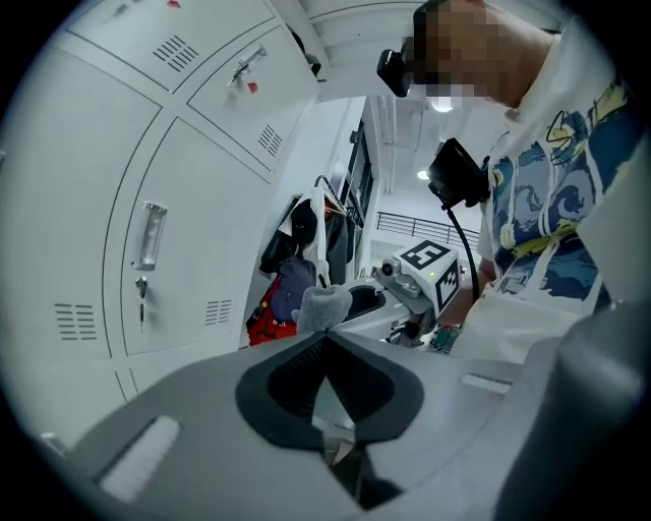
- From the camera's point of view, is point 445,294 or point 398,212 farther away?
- point 398,212
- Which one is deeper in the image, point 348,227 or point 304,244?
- point 348,227
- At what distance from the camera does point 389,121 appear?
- 310.5 centimeters
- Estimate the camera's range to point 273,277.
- 111.8 centimeters
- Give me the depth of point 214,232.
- 27.2 centimeters
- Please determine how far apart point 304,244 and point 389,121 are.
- 449.1 centimeters
